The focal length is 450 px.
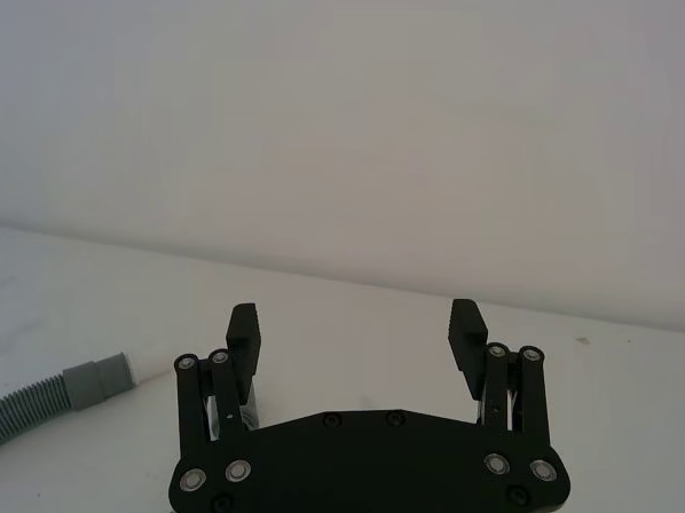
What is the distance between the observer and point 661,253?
0.381 metres

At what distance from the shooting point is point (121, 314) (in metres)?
0.377

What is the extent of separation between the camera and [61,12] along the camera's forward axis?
1.293ft

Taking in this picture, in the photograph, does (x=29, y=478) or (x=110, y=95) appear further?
(x=110, y=95)

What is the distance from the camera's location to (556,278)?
41.5cm

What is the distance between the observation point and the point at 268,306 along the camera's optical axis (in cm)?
39.7

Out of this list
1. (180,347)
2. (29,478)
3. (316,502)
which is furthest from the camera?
(180,347)

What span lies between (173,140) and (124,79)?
0.067m

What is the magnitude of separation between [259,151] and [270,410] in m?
0.235

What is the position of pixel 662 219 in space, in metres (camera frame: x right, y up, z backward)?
(0.261, 0.030, -0.368)

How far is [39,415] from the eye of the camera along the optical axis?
0.275 metres

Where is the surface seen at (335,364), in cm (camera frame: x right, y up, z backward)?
(-0.6, -8.2, -34.0)

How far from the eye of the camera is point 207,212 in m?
0.464

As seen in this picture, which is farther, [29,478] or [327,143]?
[327,143]

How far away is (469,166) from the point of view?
383 millimetres

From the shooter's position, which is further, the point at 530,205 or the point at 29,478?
the point at 530,205

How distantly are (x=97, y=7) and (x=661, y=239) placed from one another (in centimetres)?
52.1

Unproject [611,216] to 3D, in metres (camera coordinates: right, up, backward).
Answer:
(0.224, 0.033, -0.376)

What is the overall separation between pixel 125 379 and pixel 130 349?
0.163 ft

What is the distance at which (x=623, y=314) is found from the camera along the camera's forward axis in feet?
1.359

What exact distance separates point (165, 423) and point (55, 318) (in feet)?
0.516

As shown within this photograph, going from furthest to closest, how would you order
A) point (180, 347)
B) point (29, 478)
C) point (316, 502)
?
point (180, 347), point (29, 478), point (316, 502)

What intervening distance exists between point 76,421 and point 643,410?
0.387 metres
